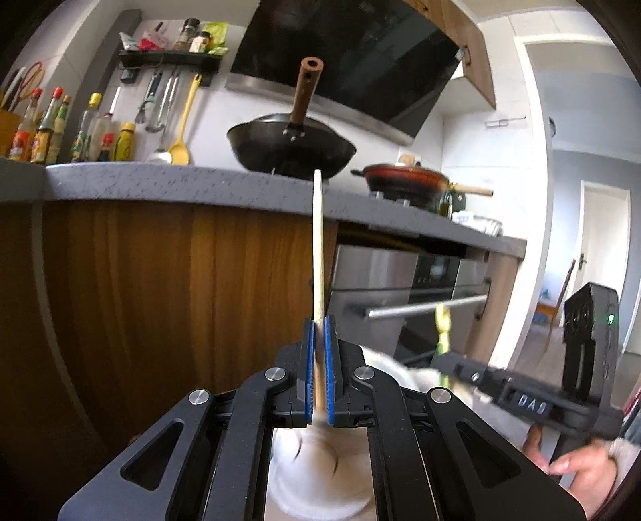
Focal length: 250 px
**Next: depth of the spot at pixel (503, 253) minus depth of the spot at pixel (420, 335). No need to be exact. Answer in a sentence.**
Along the depth axis, the spot at pixel (503, 253) lies beyond the spot at pixel (420, 335) by 139 millimetres.

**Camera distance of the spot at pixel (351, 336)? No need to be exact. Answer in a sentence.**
From the lens, the spot at pixel (351, 336) is about 461 millimetres away.

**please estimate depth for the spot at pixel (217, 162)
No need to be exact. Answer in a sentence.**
Seen from the camera, the spot at pixel (217, 162) lies at a depth of 774 millimetres.

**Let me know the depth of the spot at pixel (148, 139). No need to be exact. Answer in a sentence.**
Measured from the camera, the spot at pixel (148, 139) is 606 millimetres away.

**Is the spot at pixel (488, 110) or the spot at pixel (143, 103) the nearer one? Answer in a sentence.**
Of the spot at pixel (143, 103) and the spot at pixel (488, 110), the one nearer the lens is the spot at pixel (143, 103).

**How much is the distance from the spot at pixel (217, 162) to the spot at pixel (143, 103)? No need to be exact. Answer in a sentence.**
The spot at pixel (143, 103) lies at a distance from the spot at pixel (217, 162) of about 374 millimetres.

